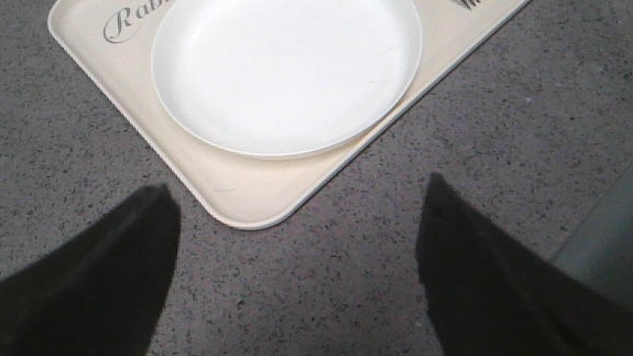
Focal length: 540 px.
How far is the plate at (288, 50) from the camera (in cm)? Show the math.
True size ≈ 18.2 cm
Edge pixels: (152, 52), (421, 52)
Size in the image = 421 - 152 = 269 px
Depth = focal length · true size / size in the image = 540 · 18.2 / 269 = 36.5 cm
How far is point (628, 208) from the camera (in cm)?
29.4
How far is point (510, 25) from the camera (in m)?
0.375
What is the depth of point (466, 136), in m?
0.330
